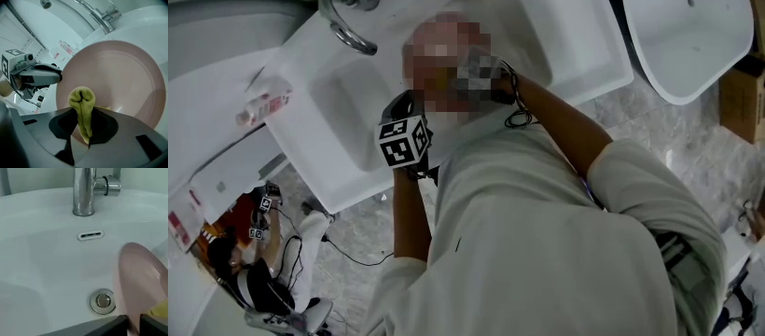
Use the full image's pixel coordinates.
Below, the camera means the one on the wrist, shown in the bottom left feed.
(1) Between the surface at [101, 273] and the surface at [25, 229], which is nearer the lens?
Solution: Looks like the surface at [25, 229].
(2) Estimate depth: the surface at [105, 183].
Solution: Maybe 0.229 meters.
(3) Looking at this photo, what's the depth of the surface at [98, 174]?
Solution: That's 0.385 meters.
(4) how much further is the surface at [142, 177] than the surface at [46, 283] from the cam
Solution: Just about 0.117 meters.
